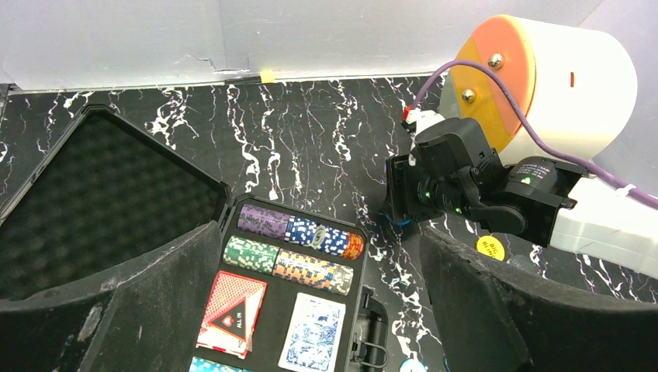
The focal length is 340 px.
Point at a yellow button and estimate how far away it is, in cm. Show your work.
Location: (490, 240)
Edges: (477, 240), (504, 252)
Size in pixels = √((504 - 477)² + (252 - 240)²) = 30 px
Real size ≈ 5.1 cm
Depth = focal length × real size / size in pixels = 340 × 5.1 / 30 = 57.8 cm
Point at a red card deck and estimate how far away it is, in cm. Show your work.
Location: (238, 291)
Edges: (222, 351), (242, 277)
Size in pixels = √((242 - 222)² + (351 - 277)²) = 77 px
Real size ≈ 8.8 cm
Depth = focal length × real size / size in pixels = 340 × 8.8 / 77 = 38.9 cm
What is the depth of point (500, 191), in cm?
32.7
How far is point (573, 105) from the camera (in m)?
0.448
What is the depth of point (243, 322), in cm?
40.6
